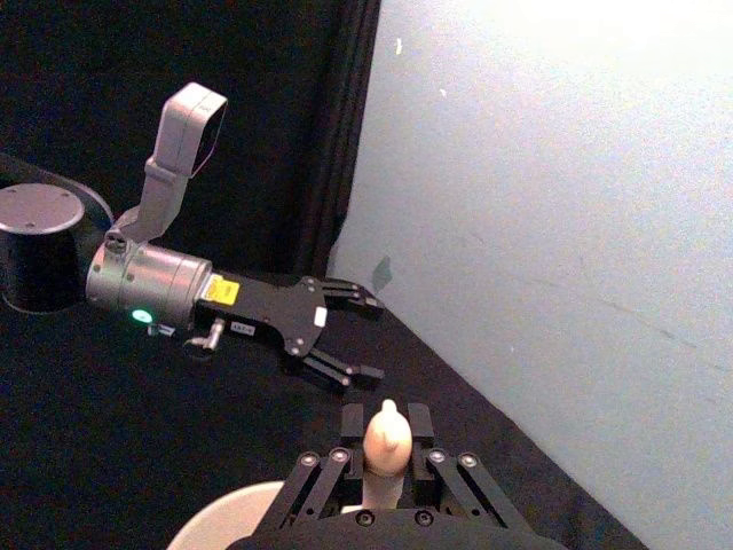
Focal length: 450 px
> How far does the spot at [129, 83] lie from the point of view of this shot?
78.9 centimetres from the camera.
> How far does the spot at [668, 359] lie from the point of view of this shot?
39.2 centimetres from the camera.
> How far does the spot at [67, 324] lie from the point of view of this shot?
53.4 centimetres from the camera.
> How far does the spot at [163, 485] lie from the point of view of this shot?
34.8 centimetres from the camera.
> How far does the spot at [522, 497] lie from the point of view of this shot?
41.1 centimetres from the camera.
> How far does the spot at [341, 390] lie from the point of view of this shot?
32.8 centimetres from the camera.
